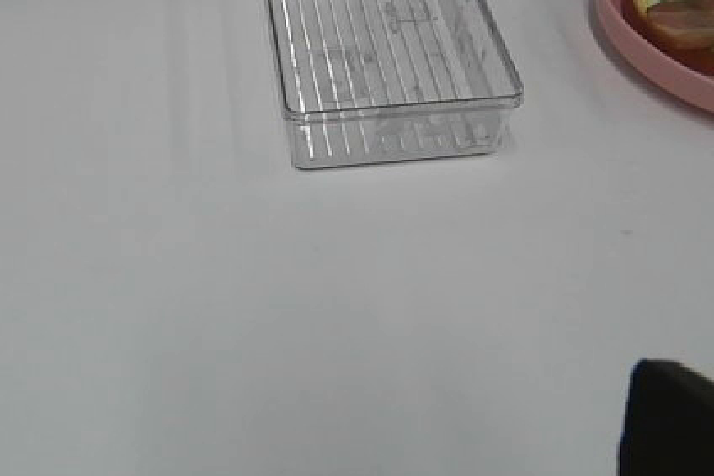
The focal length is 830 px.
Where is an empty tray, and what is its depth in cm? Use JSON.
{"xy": [384, 34], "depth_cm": 56.2}
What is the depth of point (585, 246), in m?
0.448
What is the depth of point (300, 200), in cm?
46.8
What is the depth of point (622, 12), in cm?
56.0
